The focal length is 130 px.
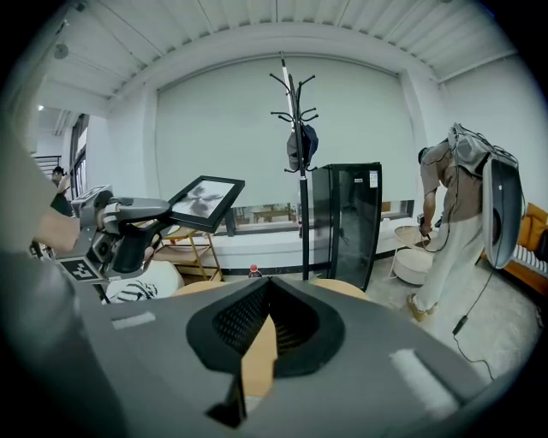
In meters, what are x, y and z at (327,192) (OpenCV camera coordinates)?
(0.350, -0.136, 0.792)

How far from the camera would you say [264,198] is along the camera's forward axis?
1337 millimetres

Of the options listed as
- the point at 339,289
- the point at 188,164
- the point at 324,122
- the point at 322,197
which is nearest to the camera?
the point at 339,289

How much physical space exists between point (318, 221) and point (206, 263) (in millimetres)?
1246

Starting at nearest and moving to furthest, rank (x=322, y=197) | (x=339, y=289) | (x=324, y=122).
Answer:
(x=339, y=289)
(x=322, y=197)
(x=324, y=122)

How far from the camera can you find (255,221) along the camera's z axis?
60.40 inches

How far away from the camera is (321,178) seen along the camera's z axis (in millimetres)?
866

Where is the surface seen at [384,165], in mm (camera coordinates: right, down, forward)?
(1305, -557, 1185)

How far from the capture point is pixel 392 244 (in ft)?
3.939

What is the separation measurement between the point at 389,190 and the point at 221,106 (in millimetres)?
2158

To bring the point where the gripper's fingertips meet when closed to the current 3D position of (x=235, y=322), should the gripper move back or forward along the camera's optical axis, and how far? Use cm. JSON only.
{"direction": "back", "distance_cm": 4.0}

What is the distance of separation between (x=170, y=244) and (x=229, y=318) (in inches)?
68.34

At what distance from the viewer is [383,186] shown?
1.242 m

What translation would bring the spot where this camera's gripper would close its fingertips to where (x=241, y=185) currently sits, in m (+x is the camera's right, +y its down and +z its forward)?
(-0.058, -0.111, 0.157)

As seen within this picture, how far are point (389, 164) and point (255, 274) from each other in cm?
179.9

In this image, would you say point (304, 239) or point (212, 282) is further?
point (304, 239)

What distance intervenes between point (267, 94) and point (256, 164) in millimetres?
785

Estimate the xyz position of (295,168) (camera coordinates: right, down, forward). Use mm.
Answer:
(160, -318, 878)

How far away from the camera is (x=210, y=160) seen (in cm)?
126.2

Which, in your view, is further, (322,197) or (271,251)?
(271,251)

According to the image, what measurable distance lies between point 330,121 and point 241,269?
6.013 ft

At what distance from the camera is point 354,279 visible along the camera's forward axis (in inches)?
33.69

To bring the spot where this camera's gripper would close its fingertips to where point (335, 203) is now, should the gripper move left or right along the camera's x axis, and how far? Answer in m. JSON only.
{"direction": "right", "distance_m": 0.380}

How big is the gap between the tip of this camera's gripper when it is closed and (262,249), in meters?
1.193

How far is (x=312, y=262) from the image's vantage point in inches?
50.54

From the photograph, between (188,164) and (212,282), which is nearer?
(212,282)

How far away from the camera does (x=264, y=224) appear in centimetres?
155.3
